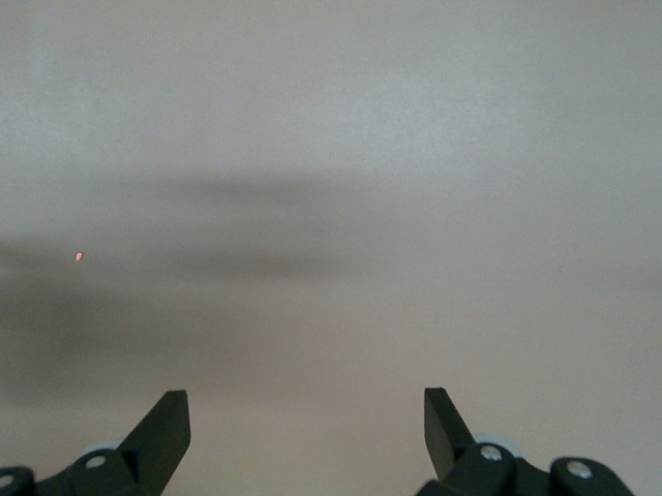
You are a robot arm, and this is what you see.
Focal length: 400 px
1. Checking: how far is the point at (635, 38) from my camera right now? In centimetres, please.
47 cm.
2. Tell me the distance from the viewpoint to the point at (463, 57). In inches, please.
19 in.
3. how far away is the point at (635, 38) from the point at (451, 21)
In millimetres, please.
216 mm.
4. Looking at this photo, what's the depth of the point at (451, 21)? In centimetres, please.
47 cm.
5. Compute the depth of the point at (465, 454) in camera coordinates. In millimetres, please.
107 mm.
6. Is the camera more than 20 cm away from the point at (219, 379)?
Yes.
